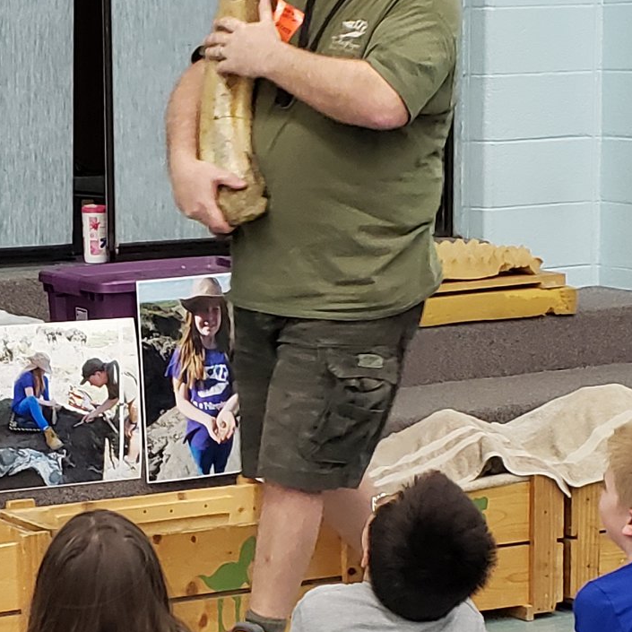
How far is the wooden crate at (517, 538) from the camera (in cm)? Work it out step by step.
Opposite edges: (517, 477), (517, 617)
True size ≈ 32.3 cm
Apparent size = 617 - 477 = 140 px
Focal length ≈ 2090 px
Distance = focal length × true size / apparent size = 2090 × 32.3 / 140 = 482.2 cm
